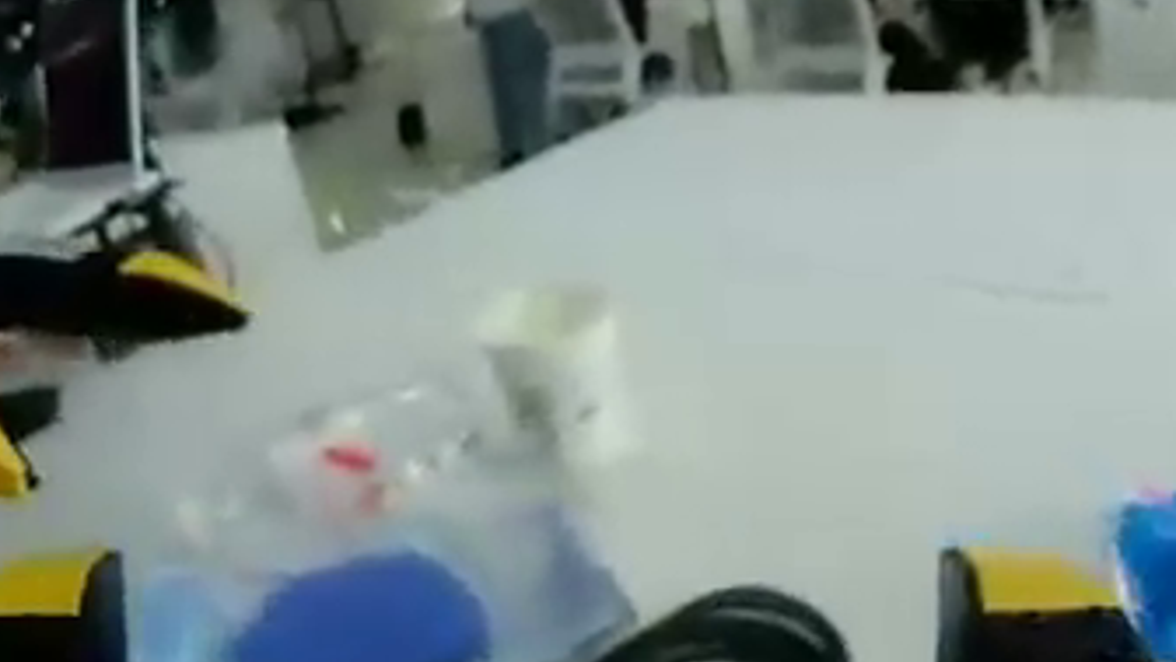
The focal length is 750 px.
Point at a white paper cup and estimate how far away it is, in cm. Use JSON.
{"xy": [582, 355], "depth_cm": 35.0}
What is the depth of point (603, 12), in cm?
274.2
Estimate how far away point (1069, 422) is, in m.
0.291
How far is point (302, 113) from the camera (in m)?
5.263
